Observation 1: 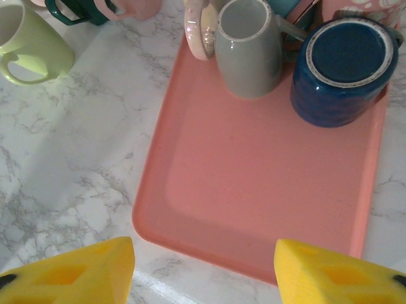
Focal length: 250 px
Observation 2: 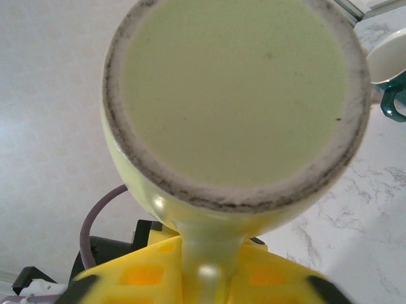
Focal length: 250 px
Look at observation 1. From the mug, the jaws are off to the left as seen in the photo.
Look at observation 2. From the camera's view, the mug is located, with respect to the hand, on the right.
